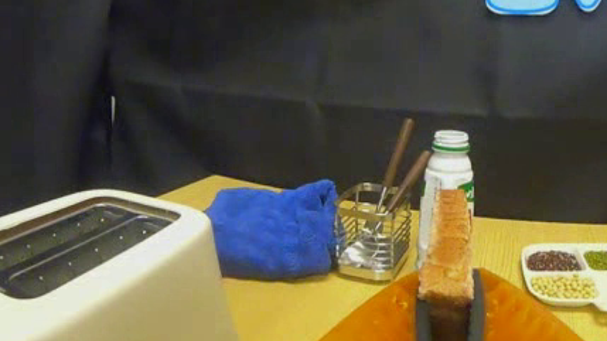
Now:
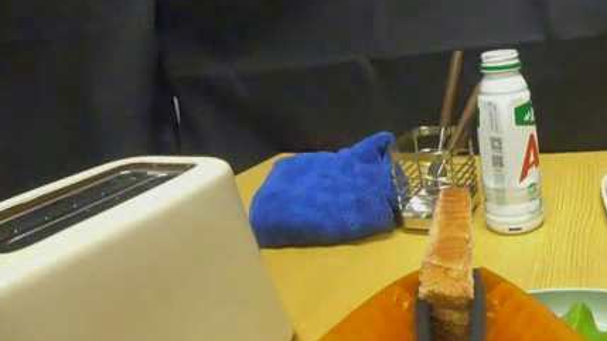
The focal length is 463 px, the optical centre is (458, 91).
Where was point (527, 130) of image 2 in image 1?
[462, 204]
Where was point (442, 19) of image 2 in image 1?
[393, 76]
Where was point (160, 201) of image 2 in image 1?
[155, 256]
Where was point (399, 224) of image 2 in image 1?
[335, 269]
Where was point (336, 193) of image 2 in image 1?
[279, 234]
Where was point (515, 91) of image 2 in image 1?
[461, 171]
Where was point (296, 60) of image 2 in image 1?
[241, 88]
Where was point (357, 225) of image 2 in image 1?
[297, 266]
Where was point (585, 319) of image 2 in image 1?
out of view
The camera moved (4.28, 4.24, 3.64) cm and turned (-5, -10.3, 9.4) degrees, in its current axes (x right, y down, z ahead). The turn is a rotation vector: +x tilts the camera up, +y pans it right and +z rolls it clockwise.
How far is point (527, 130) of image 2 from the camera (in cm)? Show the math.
Match in image 1: (462, 204)
Lens distortion: too large to triangulate
Depth ≈ 43.9 cm
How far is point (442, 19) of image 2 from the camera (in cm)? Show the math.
Match in image 1: (393, 76)
Lens distortion: too large to triangulate
Depth ≈ 72.0 cm
